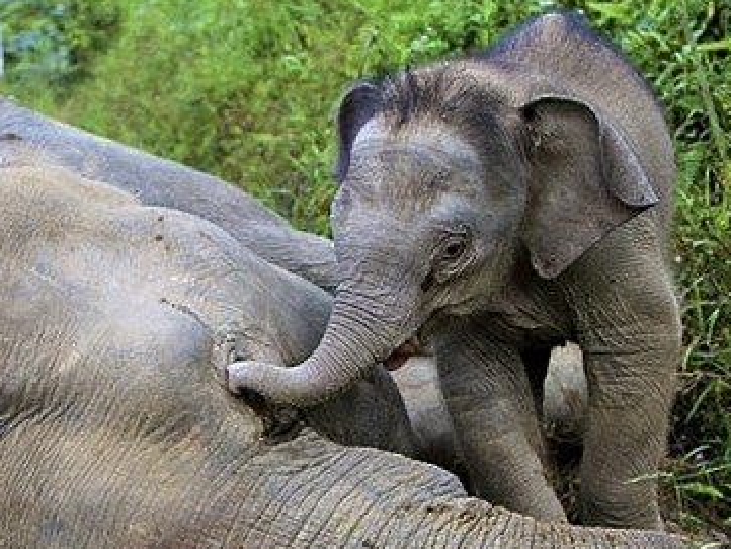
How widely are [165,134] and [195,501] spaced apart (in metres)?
5.40

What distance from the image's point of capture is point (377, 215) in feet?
12.3

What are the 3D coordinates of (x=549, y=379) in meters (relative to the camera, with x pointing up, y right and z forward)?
(-0.26, 0.46, 5.18)

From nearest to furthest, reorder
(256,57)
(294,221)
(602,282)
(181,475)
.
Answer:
(181,475) < (602,282) < (294,221) < (256,57)

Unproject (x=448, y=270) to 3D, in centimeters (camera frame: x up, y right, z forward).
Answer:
(1, 15, 384)

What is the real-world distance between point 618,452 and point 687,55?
6.49 ft

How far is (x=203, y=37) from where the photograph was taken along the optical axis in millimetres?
9313

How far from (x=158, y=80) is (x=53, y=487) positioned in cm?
595

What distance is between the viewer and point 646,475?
14.1 feet

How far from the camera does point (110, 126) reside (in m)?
9.43

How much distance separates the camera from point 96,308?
3803 mm

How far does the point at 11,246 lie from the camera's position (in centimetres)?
393

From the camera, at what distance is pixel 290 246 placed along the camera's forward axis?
203 inches

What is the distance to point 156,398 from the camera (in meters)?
3.63

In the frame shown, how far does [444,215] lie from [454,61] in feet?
1.76

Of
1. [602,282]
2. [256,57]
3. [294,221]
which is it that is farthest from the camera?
[256,57]

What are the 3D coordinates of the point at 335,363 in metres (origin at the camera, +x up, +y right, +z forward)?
(-0.16, -0.05, 3.61)

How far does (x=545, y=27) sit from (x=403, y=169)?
3.46 feet

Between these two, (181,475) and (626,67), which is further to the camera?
(626,67)

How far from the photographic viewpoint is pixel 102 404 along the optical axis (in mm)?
3674

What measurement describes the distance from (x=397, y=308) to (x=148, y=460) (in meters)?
0.52

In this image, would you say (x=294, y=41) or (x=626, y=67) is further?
(x=294, y=41)

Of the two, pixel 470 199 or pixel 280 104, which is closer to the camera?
pixel 470 199
